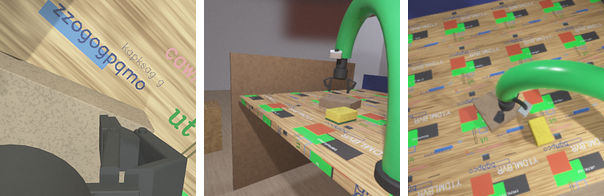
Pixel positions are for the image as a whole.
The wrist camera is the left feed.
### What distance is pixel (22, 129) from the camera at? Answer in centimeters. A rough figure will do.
Approximately 20 centimeters.

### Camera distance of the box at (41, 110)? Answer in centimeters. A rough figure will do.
19 centimeters.

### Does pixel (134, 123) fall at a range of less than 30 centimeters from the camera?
yes

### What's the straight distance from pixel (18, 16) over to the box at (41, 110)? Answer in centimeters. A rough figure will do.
Somewhere around 8 centimeters.

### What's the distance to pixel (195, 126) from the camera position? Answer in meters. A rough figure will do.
0.25 meters, roughly.

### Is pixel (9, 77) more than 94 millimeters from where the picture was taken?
yes

